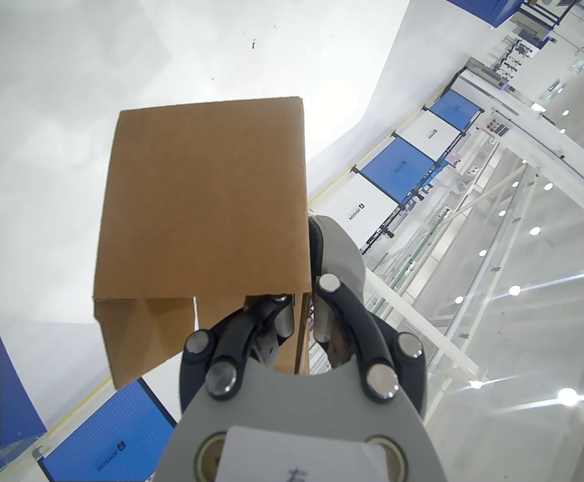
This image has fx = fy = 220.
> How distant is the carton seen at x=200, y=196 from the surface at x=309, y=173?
About 298.5 centimetres
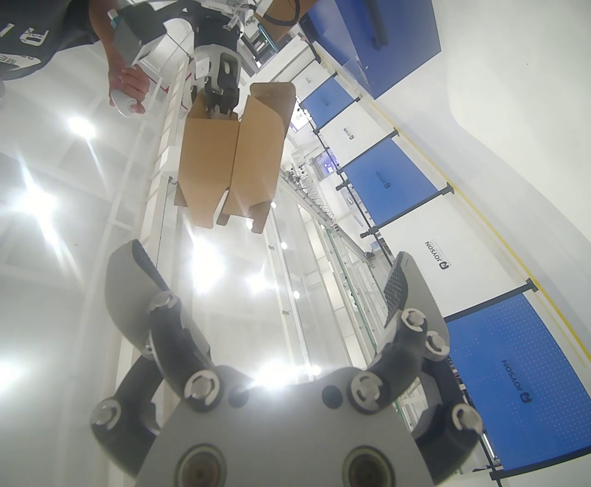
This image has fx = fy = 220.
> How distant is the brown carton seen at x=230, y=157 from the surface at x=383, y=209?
About 347.2 centimetres
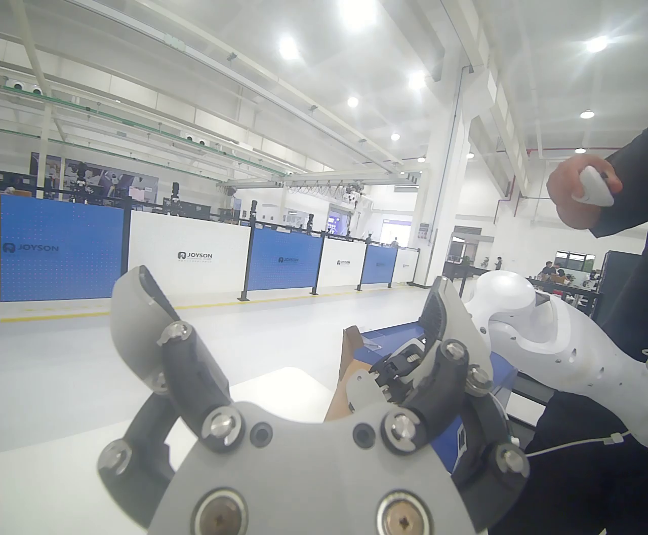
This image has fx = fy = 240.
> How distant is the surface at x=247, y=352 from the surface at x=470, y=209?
About 819.6 centimetres
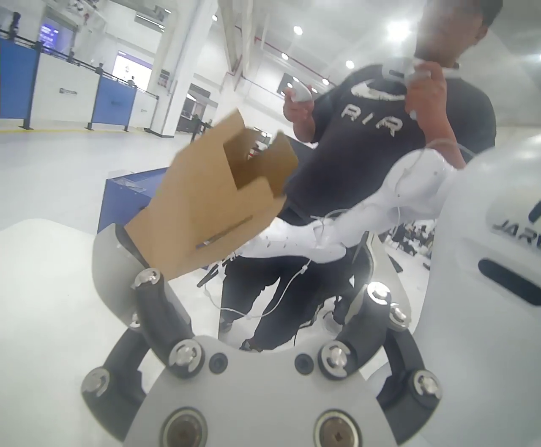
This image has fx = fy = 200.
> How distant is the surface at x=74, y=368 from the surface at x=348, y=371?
About 46.8 centimetres
